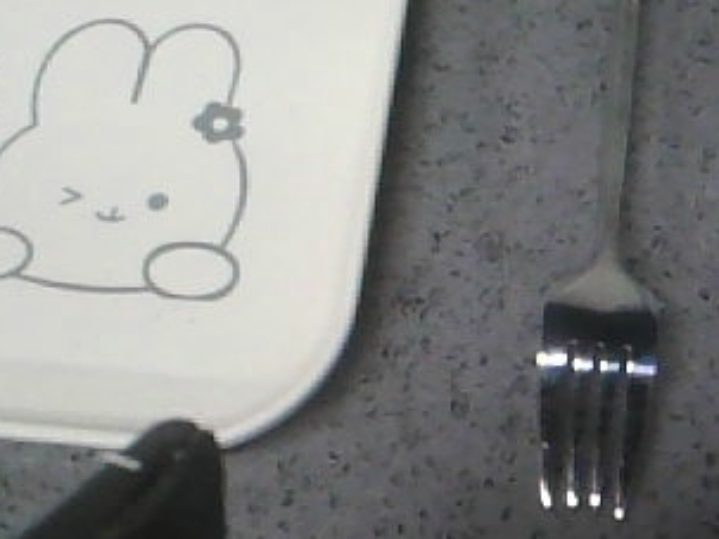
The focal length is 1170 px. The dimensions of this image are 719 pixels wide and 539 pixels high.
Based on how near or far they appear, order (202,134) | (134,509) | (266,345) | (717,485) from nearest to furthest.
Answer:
(134,509) < (717,485) < (266,345) < (202,134)

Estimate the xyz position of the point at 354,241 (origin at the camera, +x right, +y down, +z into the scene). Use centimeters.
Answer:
(-0.1, -0.6, 25.5)

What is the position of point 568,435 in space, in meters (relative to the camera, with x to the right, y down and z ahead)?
(0.043, 0.034, 0.242)

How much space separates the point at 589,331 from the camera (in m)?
0.248

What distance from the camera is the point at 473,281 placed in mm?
258

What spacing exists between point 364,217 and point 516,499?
0.068m

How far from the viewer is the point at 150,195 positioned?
0.274 meters

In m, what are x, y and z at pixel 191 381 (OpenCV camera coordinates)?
(-0.035, 0.023, 0.256)

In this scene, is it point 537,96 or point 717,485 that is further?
point 537,96

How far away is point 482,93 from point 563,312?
0.059 metres

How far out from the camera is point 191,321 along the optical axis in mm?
261

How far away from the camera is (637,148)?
266mm

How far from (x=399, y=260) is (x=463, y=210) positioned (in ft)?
0.061

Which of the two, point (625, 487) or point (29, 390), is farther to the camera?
point (29, 390)

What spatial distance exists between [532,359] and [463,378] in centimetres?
1.5

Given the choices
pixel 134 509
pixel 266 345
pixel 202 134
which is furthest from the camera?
pixel 202 134

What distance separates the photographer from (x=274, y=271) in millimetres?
263

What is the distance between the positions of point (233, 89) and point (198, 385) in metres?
0.073

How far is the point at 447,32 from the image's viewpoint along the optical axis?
284 mm

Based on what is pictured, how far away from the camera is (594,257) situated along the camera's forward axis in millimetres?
255

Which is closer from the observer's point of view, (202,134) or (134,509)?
(134,509)

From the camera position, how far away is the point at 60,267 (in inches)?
10.63

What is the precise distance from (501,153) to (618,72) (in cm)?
3.5
